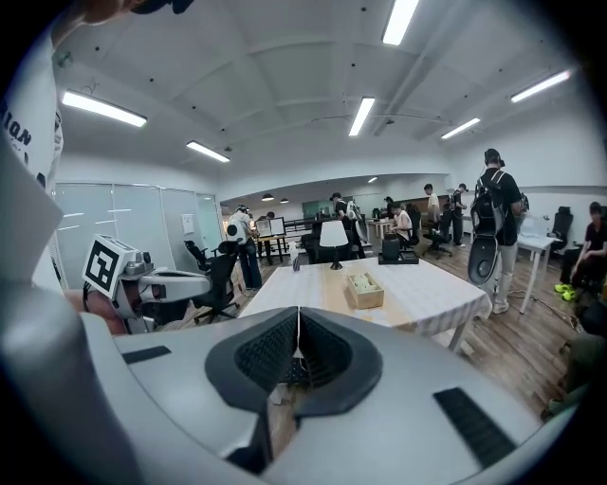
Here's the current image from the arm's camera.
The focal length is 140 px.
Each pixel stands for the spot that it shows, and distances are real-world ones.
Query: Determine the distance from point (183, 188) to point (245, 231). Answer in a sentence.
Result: The distance of point (183, 188) from point (245, 231) is about 2.6 m.
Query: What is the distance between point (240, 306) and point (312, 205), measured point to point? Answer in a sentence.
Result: Taking depth into account, point (240, 306) and point (312, 205) are 4.5 m apart.
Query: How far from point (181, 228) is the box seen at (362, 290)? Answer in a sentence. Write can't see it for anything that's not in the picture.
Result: The direct distance between the box seen at (362, 290) and point (181, 228) works out to 4.0 m.
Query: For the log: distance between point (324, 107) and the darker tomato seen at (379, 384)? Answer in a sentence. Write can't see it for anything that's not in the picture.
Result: can't see it
